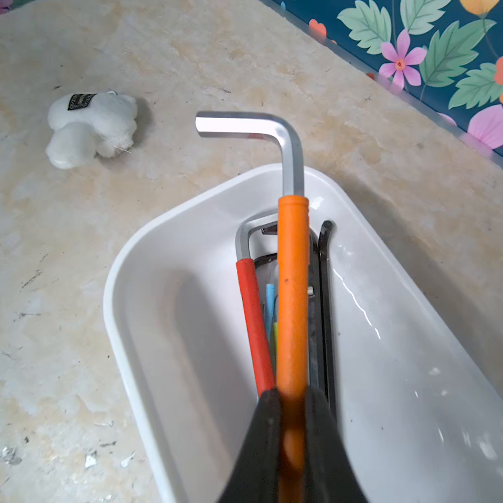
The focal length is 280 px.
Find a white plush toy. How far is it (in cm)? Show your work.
Pixel: (91, 119)
Edges: (89, 93), (93, 158)
Apparent size = sqrt((93 - 89)^2 + (158 - 93)^2) = 65 px
True size ≈ 5.9 cm
Distance from the camera = focal length * true size / apparent size = 280 * 5.9 / 65 = 25.4 cm
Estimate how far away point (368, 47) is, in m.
0.338
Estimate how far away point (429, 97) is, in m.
0.316
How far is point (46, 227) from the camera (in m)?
0.248
